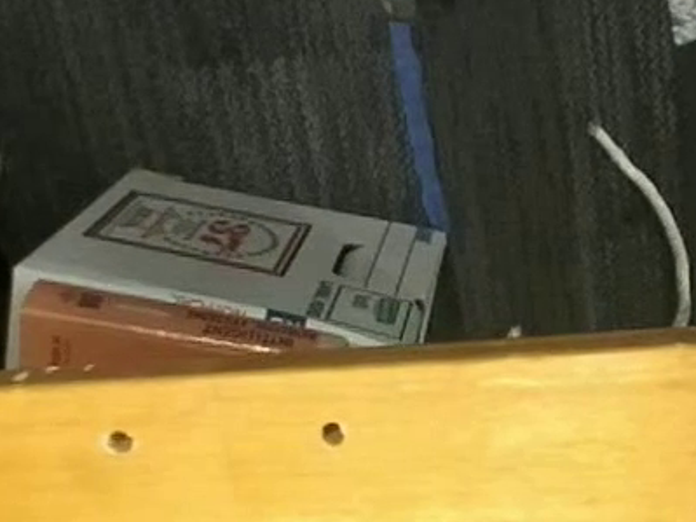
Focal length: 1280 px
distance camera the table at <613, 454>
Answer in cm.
Estimated at 46.8 cm.

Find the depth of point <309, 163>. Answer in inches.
Somewhere near 54.8 in.

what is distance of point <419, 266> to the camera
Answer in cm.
The depth is 128.4 cm.

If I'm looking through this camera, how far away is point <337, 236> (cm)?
I'd say 130.8 cm.

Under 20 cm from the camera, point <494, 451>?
No

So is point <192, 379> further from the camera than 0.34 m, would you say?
Yes

